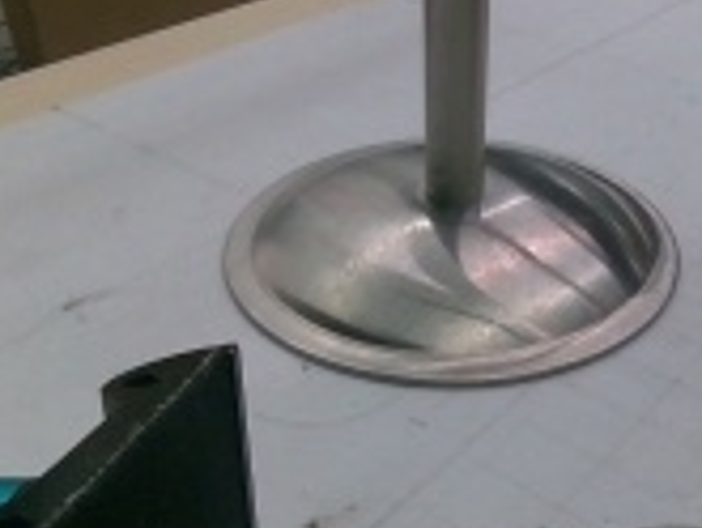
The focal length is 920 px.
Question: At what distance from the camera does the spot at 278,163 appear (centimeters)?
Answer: Approximately 36.7 cm.

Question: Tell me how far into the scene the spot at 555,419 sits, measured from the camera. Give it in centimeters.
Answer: Its depth is about 23.4 cm.

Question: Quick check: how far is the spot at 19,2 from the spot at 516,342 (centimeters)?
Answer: The distance is about 177.2 cm.

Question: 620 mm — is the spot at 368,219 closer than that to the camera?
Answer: yes

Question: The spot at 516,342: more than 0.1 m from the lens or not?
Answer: yes

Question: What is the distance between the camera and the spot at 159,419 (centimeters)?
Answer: 8.5 cm or so.

